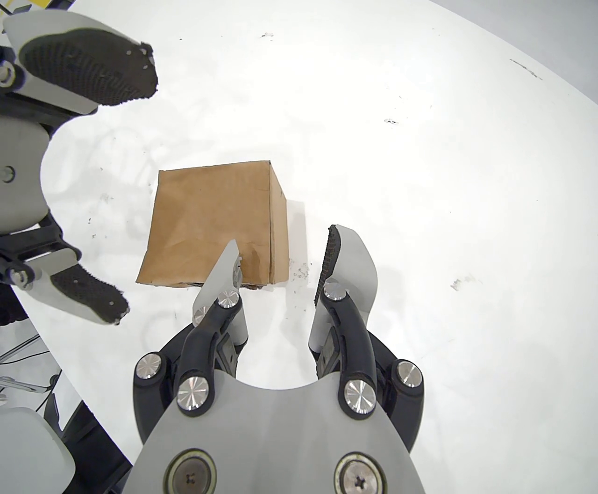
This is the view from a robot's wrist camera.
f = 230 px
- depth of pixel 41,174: 30 cm
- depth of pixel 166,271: 14 cm
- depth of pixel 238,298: 8 cm
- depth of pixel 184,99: 26 cm
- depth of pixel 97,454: 51 cm
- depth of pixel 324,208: 21 cm
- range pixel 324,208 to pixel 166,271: 14 cm
